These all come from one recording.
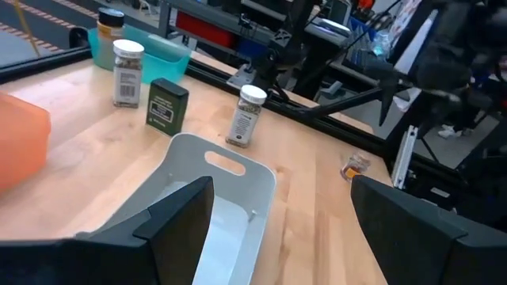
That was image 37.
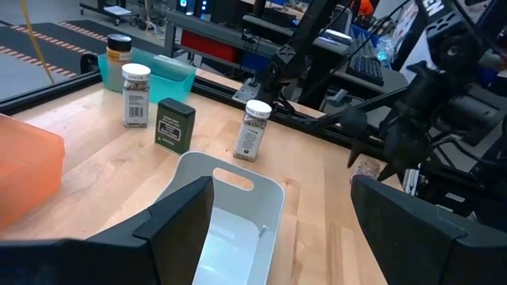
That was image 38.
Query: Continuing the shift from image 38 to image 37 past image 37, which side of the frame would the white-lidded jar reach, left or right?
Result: left
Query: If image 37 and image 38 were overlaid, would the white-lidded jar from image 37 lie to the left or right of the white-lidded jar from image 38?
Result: left
